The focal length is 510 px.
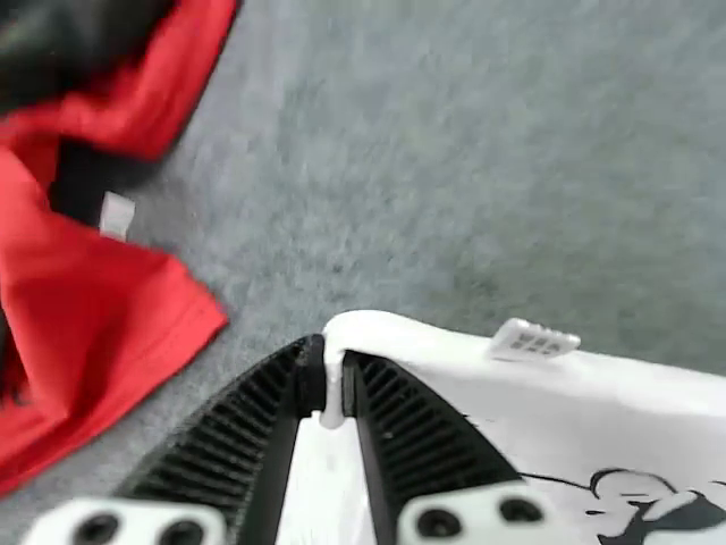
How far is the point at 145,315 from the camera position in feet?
0.837

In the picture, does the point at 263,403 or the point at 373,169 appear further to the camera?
the point at 373,169

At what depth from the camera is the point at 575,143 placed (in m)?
0.263

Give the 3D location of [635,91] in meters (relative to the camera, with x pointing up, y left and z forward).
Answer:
(0.090, -0.147, 0.266)

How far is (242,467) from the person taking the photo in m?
0.087

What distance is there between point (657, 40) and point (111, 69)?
0.911 feet

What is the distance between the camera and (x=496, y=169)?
0.856 feet

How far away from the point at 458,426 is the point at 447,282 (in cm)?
16.3

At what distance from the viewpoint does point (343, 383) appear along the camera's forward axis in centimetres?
12.4

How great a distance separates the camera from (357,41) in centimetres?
26.5

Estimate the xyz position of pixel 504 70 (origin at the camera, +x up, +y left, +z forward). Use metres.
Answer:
(0.100, -0.080, 0.265)

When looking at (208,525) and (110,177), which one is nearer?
(208,525)

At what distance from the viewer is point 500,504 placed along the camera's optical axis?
0.075 meters

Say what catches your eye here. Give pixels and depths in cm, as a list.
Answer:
- red shirt (101,295): 24.5 cm
- dark shirt (68,34): 24.1 cm

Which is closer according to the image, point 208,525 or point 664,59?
point 208,525

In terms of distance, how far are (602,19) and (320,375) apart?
25.1cm

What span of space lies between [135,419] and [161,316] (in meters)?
0.050

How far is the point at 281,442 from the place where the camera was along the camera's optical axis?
0.103m
